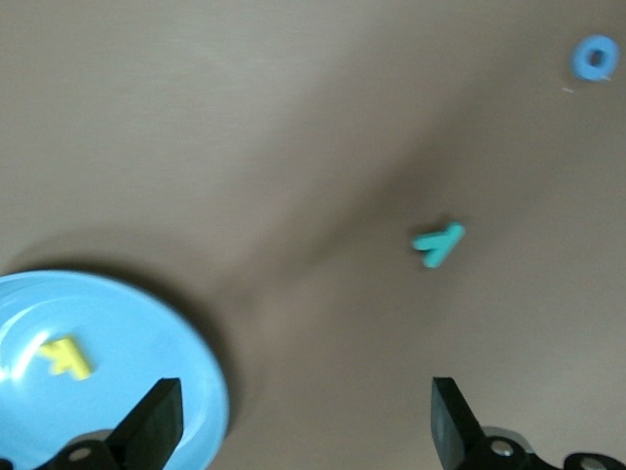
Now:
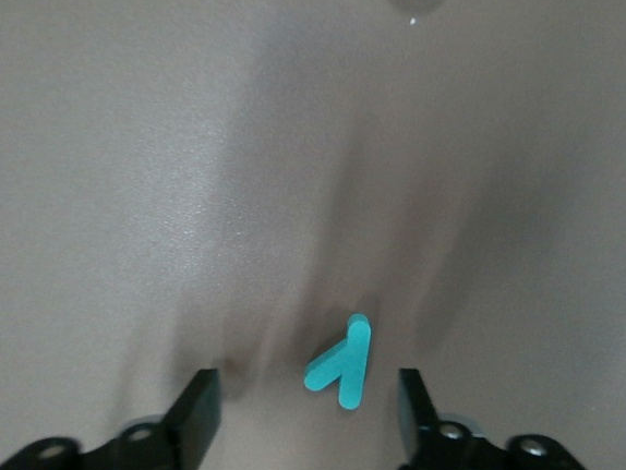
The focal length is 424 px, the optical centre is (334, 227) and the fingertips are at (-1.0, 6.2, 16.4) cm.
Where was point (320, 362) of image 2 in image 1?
[426, 237]
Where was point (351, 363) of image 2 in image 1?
[444, 245]
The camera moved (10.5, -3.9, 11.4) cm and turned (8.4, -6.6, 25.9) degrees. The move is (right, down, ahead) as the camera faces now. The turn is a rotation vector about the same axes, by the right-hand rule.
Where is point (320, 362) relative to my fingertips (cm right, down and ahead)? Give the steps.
In image 1: (426, 237)
Lens distortion: small
Without the rotation = (426, 237) rotated by (-8.4, 6.6, -25.9) degrees = (487, 245)
Shift in x = 487 - 320 = 167 px
Pixels from centre = 487 - 334 = 153 px
Depth = (focal length * move right - pixels from centre * move ahead) / shift = (424 * 10.5 - 153 * 11.4) / 167 = (4452 - 1744.2) / 167 = 2707.8 / 167 = 16.2 cm
Right of the camera = (x - centre x) * depth / focal length = (320 - 334) * 16.2 / 424 = -0.5 cm
Down from the camera = (y - centre y) * depth / focal length = (362 - 227) * 16.2 / 424 = 5.2 cm
Offset = (right, down, depth) - fingertips = (-0.5, 5.2, 16.2) - (-1.0, 6.2, 16.4) = (0.5, -1.0, -0.2) cm
Is that point where the fingertips would close? maybe
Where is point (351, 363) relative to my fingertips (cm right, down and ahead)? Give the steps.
In image 1: (444, 245)
Lens distortion: small
Without the rotation = (444, 245) rotated by (-8.4, 6.6, -25.9) degrees = (508, 244)
Shift in x = 508 - 351 = 157 px
Pixels from centre = 508 - 334 = 174 px
Depth = (focal length * move right - pixels from centre * move ahead) / shift = (424 * 10.5 - 174 * 11.4) / 157 = (4452 - 1983.6) / 157 = 2468.4 / 157 = 15.7 cm
Right of the camera = (x - centre x) * depth / focal length = (351 - 334) * 15.7 / 424 = 0.6 cm
Down from the camera = (y - centre y) * depth / focal length = (363 - 227) * 15.7 / 424 = 5.0 cm
Offset = (right, down, depth) - fingertips = (0.6, 5.0, 15.7) - (-1.0, 6.2, 16.4) = (1.6, -1.2, -0.7) cm
Is that point where the fingertips would close? maybe
